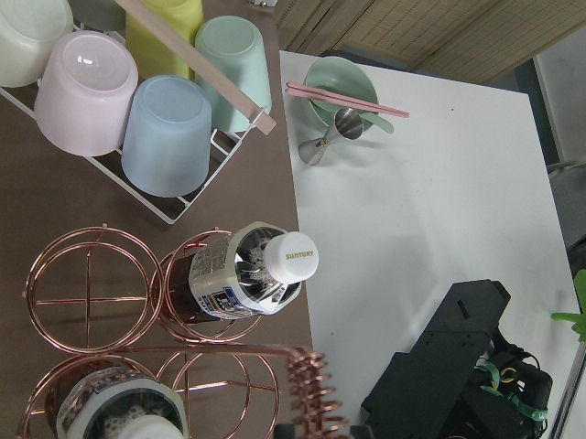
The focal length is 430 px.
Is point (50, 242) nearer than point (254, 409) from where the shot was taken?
Yes

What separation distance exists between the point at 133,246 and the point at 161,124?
17.1 centimetres

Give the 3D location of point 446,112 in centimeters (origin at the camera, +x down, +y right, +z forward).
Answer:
(-22.0, 30.5, 84.9)

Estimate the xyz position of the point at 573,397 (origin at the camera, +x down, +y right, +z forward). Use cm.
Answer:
(29.4, 46.9, 70.8)

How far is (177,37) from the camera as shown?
322mm

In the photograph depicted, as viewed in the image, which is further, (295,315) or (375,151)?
(375,151)

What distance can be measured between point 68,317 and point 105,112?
0.672ft

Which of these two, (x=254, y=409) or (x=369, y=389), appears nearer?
(x=254, y=409)

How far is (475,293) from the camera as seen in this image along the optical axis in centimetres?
64.5

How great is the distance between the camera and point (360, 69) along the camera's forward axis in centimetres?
70.3

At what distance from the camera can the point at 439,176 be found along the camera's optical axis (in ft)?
2.623

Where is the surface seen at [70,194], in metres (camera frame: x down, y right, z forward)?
(-0.028, -0.223, 0.425)

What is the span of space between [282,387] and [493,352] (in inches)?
17.01

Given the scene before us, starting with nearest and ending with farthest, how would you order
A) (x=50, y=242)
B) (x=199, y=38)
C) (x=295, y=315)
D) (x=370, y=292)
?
(x=199, y=38) < (x=50, y=242) < (x=295, y=315) < (x=370, y=292)

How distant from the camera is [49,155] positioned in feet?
1.394

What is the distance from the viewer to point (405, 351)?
2.216ft

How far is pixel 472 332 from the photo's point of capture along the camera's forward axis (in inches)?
22.72

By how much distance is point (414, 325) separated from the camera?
0.696 metres

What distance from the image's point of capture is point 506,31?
1648mm

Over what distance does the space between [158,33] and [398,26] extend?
150.3 cm

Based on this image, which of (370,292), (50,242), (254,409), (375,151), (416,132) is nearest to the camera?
(50,242)

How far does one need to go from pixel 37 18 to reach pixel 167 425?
0.937 ft

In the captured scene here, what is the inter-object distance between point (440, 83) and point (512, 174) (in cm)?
24.5
